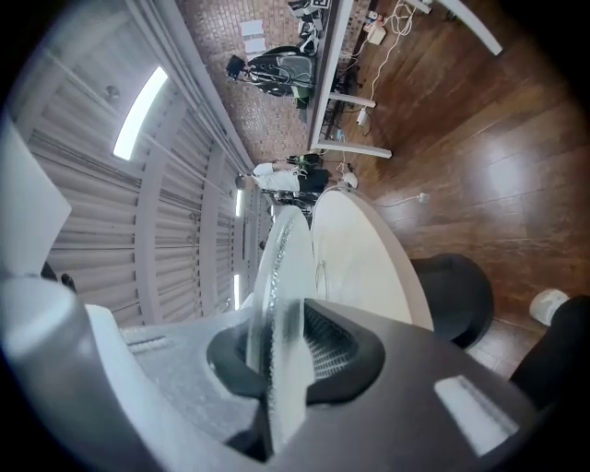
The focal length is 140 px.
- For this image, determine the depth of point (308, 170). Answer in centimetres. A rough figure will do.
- 164 cm
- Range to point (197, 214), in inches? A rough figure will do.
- 100 in
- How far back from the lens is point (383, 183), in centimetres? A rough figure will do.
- 113 cm
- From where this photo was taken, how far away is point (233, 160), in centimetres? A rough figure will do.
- 325 cm
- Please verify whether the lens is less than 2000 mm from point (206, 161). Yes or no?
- No
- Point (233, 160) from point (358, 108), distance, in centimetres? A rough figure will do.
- 314 cm
